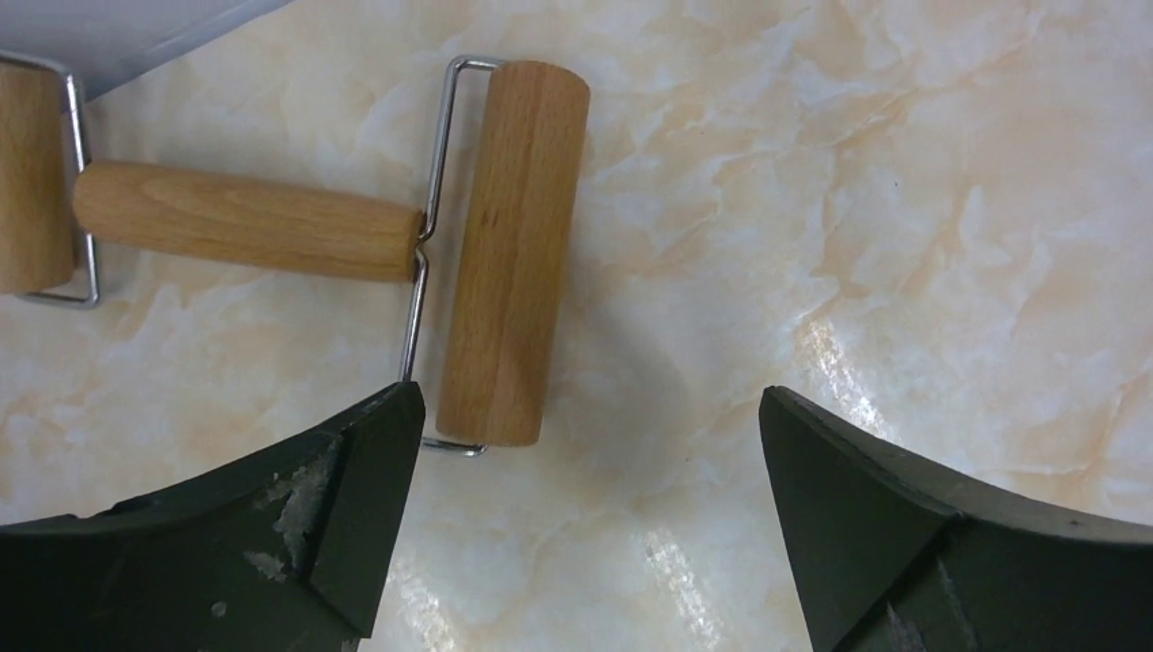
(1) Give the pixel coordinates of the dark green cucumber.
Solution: Not visible
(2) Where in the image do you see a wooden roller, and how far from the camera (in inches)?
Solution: (x=510, y=250), 6.4 in
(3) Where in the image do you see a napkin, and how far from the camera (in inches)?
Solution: Not in this picture
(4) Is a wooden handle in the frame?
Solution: Yes
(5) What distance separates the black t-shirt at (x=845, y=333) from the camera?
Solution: Not visible
